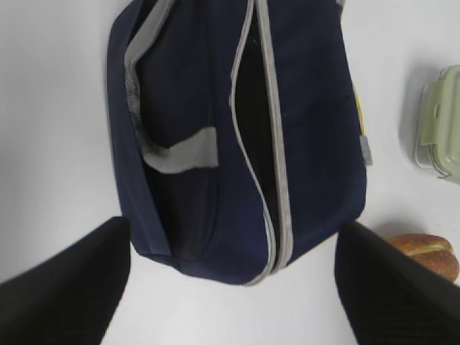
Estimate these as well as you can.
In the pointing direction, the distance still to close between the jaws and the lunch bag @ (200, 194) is 10.6 centimeters.
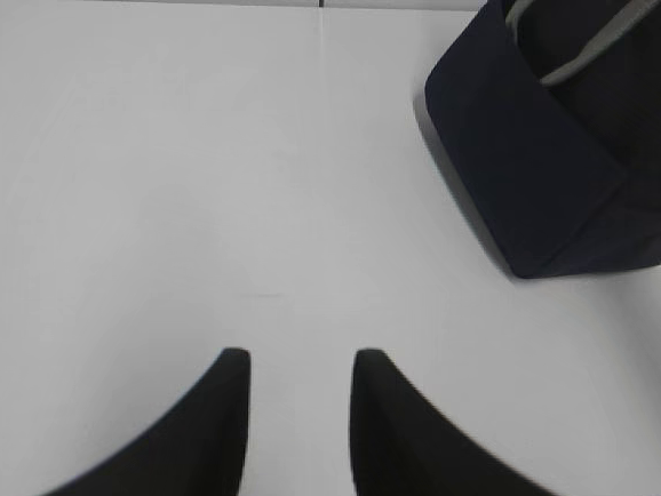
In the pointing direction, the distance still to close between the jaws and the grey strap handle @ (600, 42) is 28.6 centimeters.
